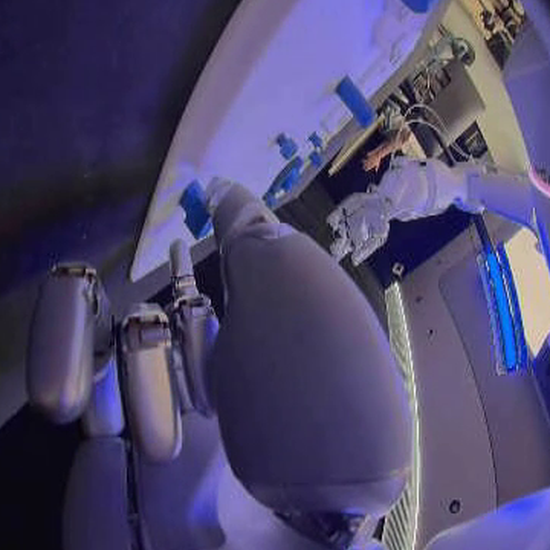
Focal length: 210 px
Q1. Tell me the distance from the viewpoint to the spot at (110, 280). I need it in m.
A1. Roughly 0.132 m from the viewpoint.

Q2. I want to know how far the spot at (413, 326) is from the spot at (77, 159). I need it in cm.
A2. Approximately 273.0 cm.

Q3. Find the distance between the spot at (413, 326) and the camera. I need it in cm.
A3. Roughly 213.0 cm.

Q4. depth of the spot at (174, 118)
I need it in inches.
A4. Around 3.2 in.

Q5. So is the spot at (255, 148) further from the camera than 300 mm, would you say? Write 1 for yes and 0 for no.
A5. 0

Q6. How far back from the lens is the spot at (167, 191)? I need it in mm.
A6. Approximately 110 mm.

